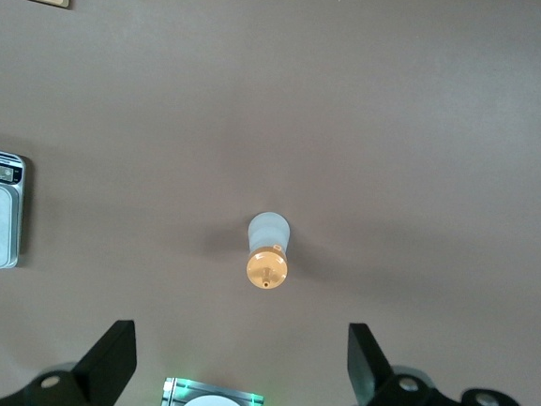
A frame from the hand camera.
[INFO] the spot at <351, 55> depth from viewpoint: 22 in.
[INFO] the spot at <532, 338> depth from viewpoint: 27 in.
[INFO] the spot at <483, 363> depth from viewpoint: 27 in.
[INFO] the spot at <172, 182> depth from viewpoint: 24 in.
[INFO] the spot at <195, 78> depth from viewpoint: 22 in.
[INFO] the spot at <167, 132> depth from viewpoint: 23 in.
